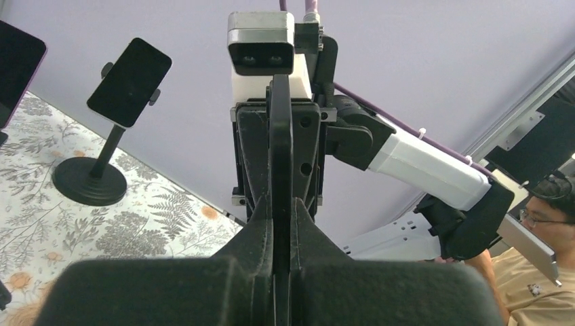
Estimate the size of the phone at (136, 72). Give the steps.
True size ~ 14.0 cm
Edges: (107, 118), (153, 47)
Size in pixels = sqrt((153 - 107)**2 + (118 - 47)**2) = 85 px
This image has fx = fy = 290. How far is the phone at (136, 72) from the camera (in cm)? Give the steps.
Depth = focal length * true size / size in pixels = 290 * 14.0 / 85 = 47.8 cm
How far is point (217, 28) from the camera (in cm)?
62.8
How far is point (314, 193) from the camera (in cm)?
23.7
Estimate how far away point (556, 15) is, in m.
0.60
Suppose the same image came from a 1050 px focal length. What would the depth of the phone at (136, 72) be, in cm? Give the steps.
Depth = focal length * true size / size in pixels = 1050 * 14.0 / 85 = 172.9 cm
